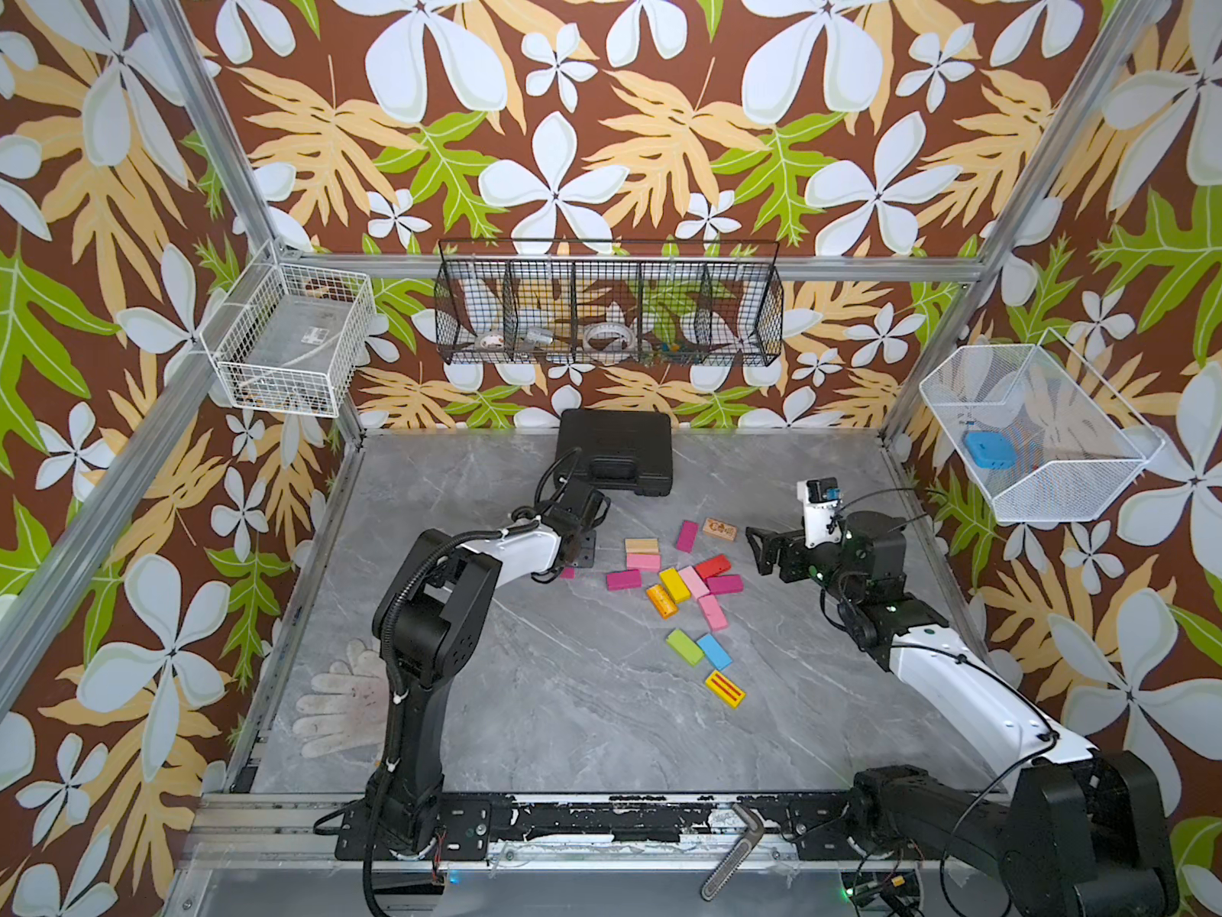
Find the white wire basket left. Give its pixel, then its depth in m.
(286, 337), 0.857 m
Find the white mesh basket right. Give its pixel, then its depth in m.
(1043, 441), 0.829 m
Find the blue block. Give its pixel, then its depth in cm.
(717, 654), 91.4 cm
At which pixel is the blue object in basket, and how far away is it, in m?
(990, 450), 0.836 m
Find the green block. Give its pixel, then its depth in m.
(678, 641), 0.920 m
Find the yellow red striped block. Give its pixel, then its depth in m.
(728, 691), 0.863 m
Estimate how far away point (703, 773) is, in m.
0.806
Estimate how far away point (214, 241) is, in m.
0.802
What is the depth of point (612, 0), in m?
0.682
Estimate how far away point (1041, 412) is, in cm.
83.9
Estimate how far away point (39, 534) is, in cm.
54.4
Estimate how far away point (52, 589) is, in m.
0.527
